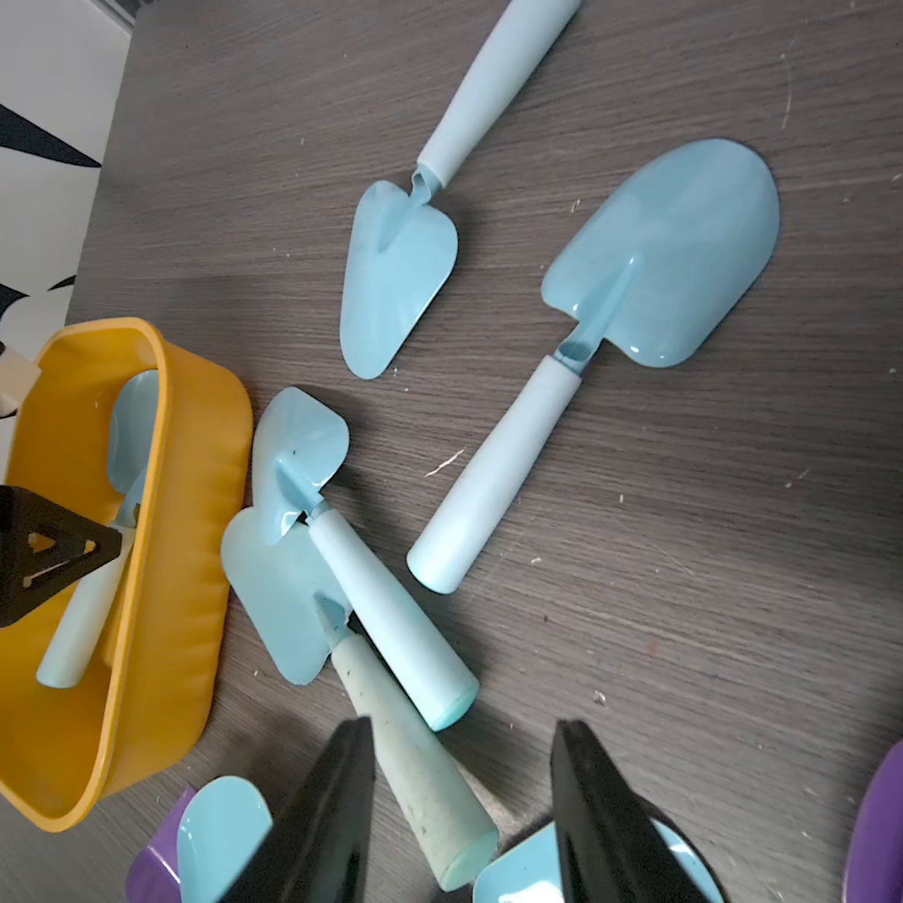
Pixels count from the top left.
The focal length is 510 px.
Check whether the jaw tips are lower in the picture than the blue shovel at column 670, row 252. yes
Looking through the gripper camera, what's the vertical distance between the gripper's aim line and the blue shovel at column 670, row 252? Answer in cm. up by 6.8
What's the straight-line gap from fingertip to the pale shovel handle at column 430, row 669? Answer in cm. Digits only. 11.4
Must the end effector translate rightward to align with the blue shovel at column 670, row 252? yes
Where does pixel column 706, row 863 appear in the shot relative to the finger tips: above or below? below
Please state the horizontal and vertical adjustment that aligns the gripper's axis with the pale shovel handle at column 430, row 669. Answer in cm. left by 1.8, down by 7.5
